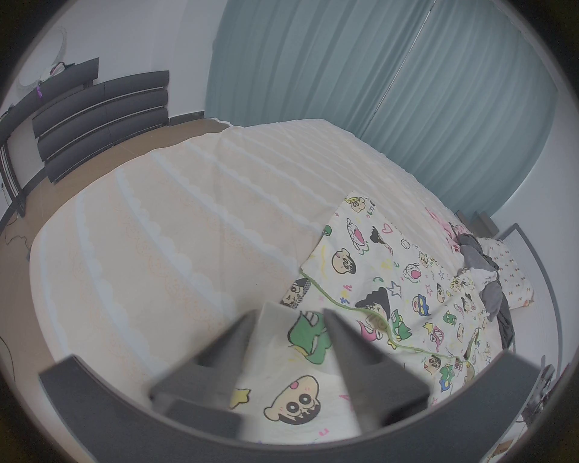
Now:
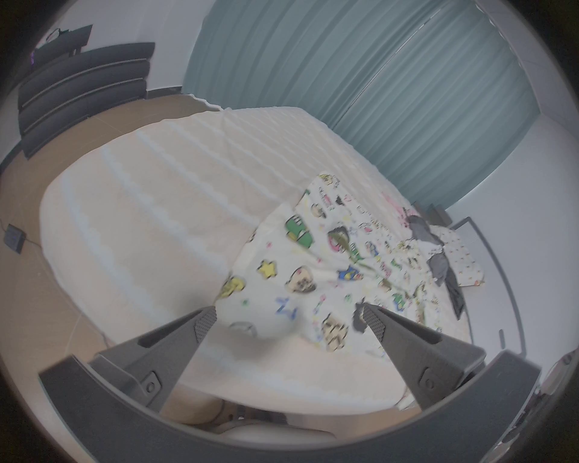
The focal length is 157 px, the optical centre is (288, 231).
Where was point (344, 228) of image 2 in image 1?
[382, 290]
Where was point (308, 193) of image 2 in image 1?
[328, 232]
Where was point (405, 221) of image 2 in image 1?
[455, 242]
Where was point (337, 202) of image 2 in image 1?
[373, 238]
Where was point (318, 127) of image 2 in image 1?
[344, 137]
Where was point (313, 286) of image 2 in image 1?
[314, 409]
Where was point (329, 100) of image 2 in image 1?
[352, 107]
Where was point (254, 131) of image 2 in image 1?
[260, 150]
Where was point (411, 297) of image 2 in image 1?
[462, 360]
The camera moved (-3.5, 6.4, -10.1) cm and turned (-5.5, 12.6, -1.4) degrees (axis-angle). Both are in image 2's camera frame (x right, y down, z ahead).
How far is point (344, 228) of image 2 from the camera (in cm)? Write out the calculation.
Match in image 1: (382, 290)
Lens distortion: too large to triangulate
Estimated depth ≈ 30.0 cm
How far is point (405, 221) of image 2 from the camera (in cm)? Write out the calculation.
Match in image 1: (455, 242)
Lens distortion: too large to triangulate
Estimated depth ≈ 69.1 cm
